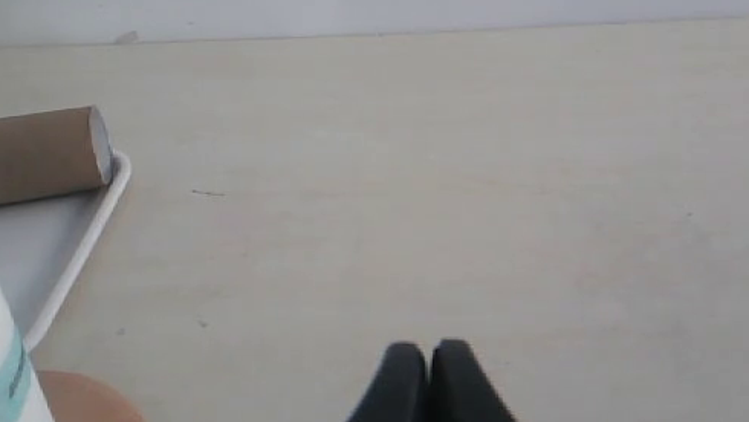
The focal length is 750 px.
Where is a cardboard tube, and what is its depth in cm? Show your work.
Position in the image: (48, 153)
Edge pixels: (24, 115), (36, 200)
Size in pixels = √((36 - 24)² + (200 - 115)²) = 86 px
Actual size ≈ 5.0 cm
Depth = focal length · actual size / size in pixels = 750 · 5.0 / 86 = 43.6 cm
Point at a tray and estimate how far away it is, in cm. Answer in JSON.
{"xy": [42, 242], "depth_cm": 42.6}
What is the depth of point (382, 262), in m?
0.404
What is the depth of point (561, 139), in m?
0.506
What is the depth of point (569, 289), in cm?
38.3
